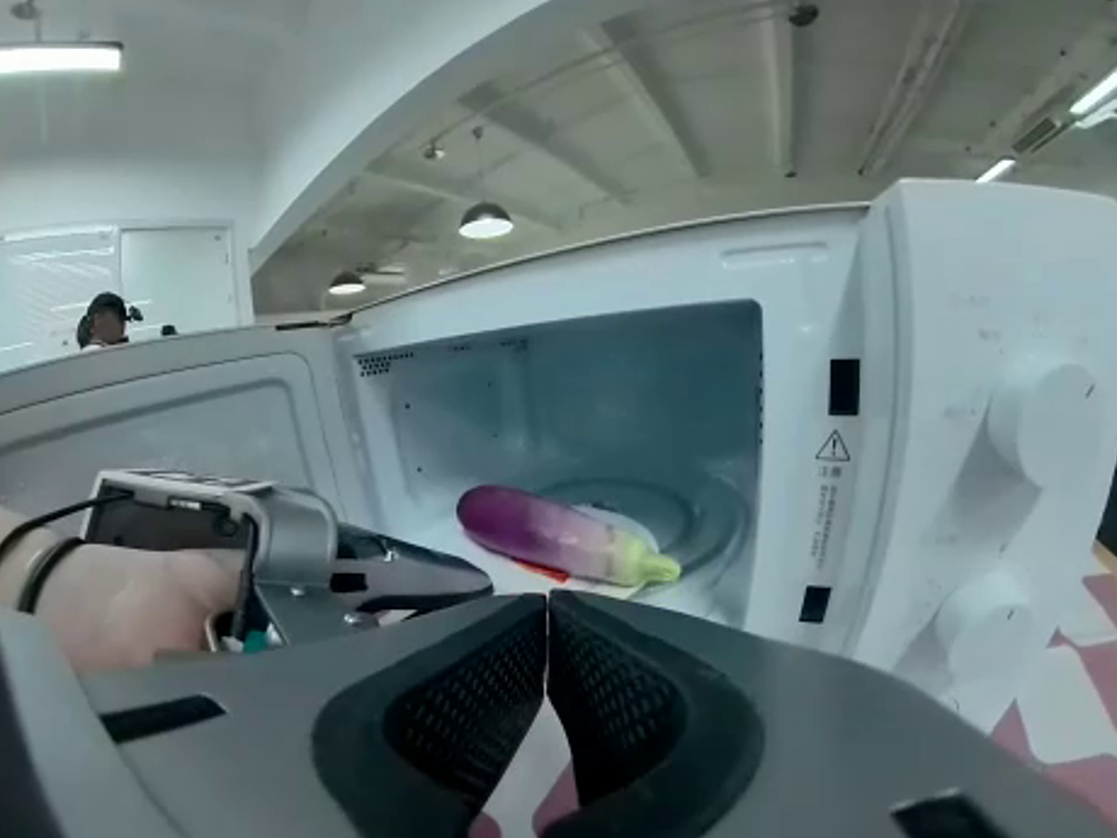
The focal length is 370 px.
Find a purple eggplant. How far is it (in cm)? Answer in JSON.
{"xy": [550, 528], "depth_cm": 23.0}
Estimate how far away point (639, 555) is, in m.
0.201
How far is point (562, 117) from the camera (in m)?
3.160
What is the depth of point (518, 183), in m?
4.144
